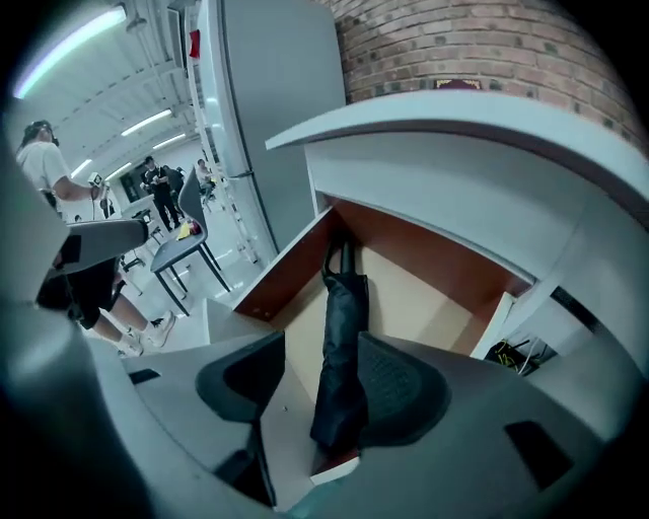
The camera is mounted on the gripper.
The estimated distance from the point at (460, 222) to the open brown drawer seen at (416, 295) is 15.5 cm.
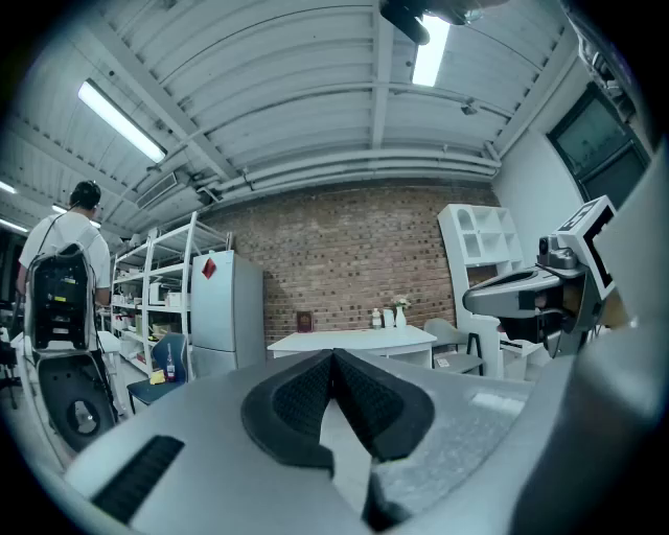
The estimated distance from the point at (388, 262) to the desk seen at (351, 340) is 90.7 cm.
